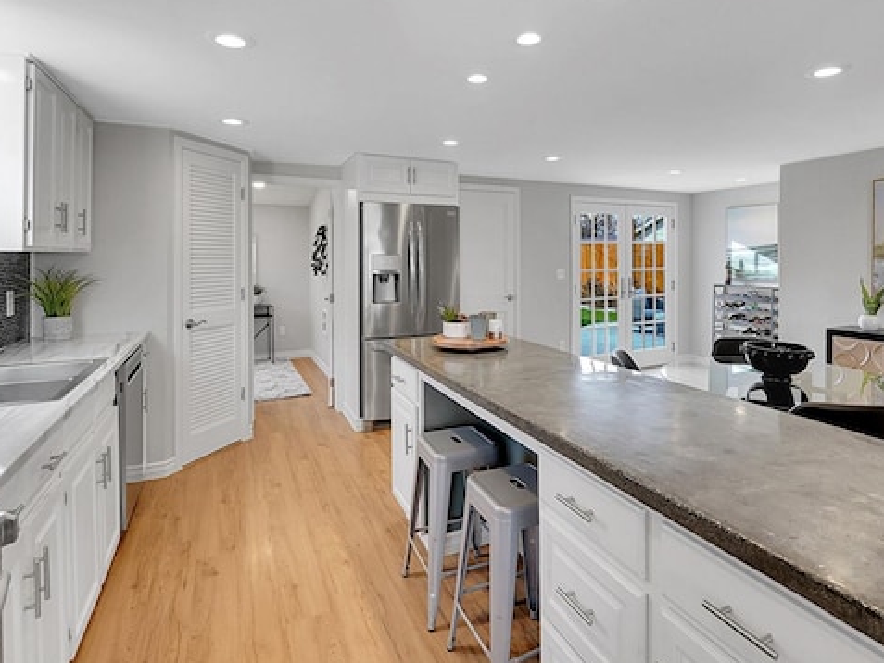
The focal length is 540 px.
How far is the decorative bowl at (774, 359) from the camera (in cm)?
242.8
